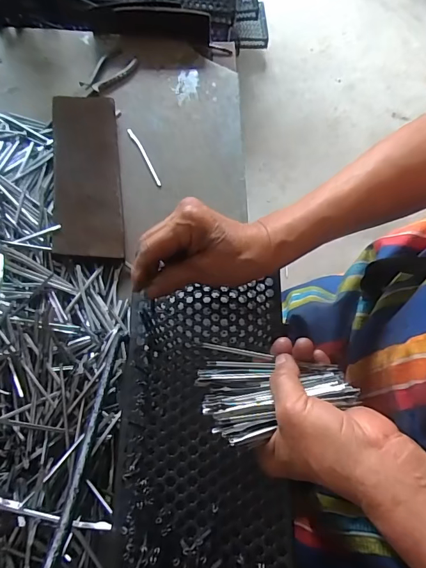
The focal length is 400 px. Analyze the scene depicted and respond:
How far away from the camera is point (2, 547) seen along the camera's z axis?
337mm

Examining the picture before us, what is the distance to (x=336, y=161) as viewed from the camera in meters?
1.209

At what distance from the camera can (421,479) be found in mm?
242

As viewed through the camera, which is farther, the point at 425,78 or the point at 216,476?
the point at 425,78

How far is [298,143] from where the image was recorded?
1220mm

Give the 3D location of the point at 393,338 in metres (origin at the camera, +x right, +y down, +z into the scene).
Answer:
(0.151, 0.046, 0.337)

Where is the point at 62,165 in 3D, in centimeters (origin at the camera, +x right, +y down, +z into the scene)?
(-19.8, -15.5, 53.0)

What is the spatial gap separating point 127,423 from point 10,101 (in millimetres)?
511

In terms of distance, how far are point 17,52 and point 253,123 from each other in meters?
0.734

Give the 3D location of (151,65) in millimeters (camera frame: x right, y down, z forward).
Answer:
(-97, -342, 630)

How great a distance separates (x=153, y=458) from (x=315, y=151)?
1094 millimetres

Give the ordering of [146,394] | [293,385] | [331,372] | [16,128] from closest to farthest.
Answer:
[293,385] < [331,372] < [146,394] < [16,128]

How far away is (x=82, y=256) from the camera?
0.478m

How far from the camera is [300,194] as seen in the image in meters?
1.184

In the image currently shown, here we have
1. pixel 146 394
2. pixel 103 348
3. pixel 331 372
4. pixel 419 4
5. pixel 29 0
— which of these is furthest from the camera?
pixel 419 4

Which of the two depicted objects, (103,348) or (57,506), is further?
(103,348)

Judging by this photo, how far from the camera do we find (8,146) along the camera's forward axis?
55.6cm

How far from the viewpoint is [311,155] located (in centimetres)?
121.0

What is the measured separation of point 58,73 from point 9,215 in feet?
0.882

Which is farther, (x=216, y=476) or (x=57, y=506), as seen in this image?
(x=57, y=506)

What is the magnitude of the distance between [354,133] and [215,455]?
1177 millimetres

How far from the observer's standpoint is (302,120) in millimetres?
1259

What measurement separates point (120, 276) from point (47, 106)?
0.303 metres
